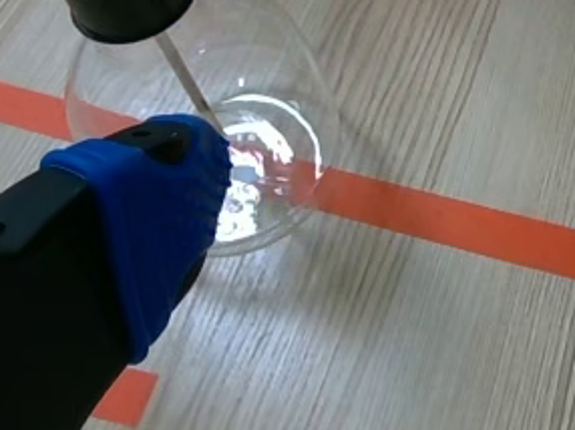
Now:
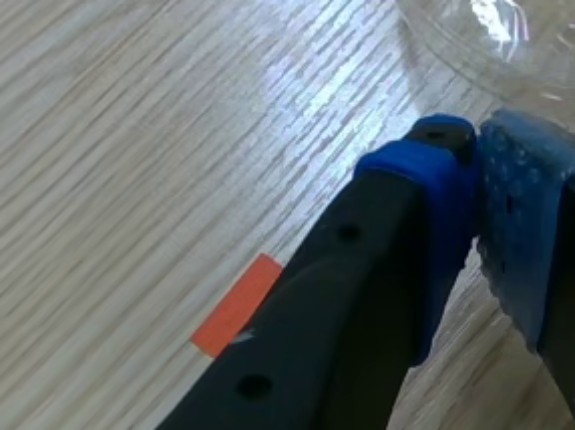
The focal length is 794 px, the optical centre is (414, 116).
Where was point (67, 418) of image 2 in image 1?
out of view
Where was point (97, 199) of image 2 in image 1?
hidden
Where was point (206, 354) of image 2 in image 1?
[101, 417]
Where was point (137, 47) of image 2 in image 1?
hidden
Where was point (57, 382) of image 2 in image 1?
out of view
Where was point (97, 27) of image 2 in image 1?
out of view
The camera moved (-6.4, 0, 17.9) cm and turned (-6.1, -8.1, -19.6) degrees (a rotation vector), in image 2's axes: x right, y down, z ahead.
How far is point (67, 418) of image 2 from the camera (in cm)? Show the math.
Same point in image 1: out of view, so can't triangulate
Depth by eye ≈ 13.7 cm
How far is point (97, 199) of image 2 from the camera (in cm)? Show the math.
Same point in image 1: hidden, so can't triangulate
Depth by eye ≈ 15.6 cm
